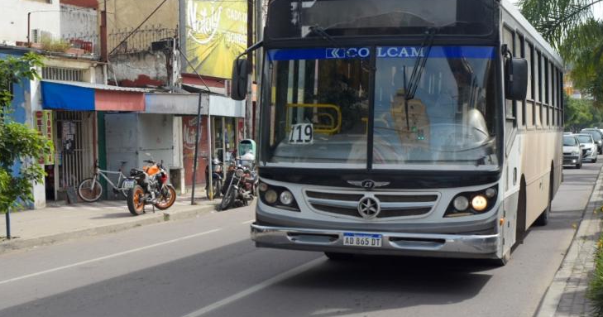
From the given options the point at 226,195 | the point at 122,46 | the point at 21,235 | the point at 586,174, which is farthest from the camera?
the point at 586,174

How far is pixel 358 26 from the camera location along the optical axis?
27.8 feet

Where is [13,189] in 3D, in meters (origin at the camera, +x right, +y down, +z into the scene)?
(-4.53, 0.48, 12.96)

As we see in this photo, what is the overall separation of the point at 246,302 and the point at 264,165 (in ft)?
4.76

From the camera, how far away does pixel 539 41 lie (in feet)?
42.2

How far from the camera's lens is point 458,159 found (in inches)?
321

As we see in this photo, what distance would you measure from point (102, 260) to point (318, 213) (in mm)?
4457

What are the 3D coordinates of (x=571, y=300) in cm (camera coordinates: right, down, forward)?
(254, 134, 786)

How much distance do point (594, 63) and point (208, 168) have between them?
17711 millimetres

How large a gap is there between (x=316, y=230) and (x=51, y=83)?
12.7 metres

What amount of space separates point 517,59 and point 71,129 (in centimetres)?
1547

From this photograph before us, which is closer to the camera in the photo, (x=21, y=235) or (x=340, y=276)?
(x=340, y=276)

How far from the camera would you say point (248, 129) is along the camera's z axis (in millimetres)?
24105

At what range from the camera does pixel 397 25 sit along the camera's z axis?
8388 millimetres

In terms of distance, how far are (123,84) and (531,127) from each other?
17.8m

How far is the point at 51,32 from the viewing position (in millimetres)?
21564

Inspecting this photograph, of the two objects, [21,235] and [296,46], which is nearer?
[296,46]

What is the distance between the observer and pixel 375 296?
8.47m

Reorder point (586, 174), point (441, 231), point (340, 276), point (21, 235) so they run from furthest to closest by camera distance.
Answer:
point (586, 174), point (21, 235), point (340, 276), point (441, 231)

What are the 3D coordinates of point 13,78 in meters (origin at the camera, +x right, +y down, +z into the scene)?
(-4.51, -1.26, 12.88)

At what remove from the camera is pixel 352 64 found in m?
8.45

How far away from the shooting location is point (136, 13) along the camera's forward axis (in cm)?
3042
